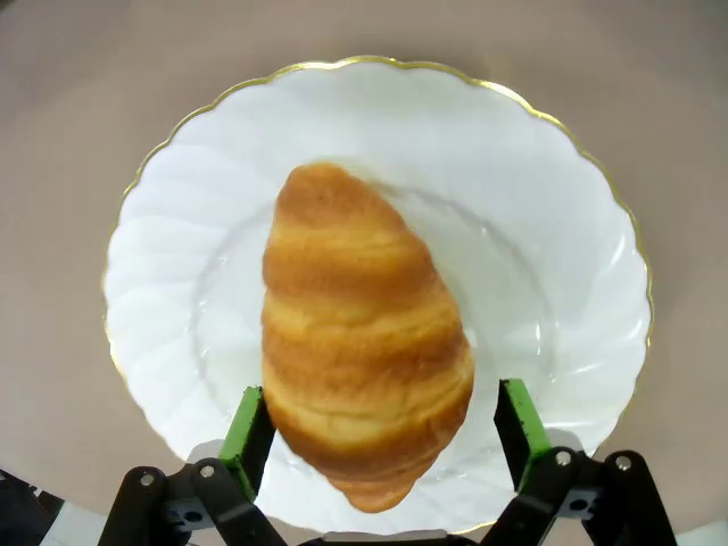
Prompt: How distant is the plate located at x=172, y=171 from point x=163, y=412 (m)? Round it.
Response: 0.12m

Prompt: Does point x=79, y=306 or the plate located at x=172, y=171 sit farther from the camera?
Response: point x=79, y=306

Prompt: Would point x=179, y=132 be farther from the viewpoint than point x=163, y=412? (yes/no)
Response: no

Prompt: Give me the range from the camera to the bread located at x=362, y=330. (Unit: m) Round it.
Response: 0.11m

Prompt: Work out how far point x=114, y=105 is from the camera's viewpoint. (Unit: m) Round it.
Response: 0.13m

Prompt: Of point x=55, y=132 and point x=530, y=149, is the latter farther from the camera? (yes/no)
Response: no

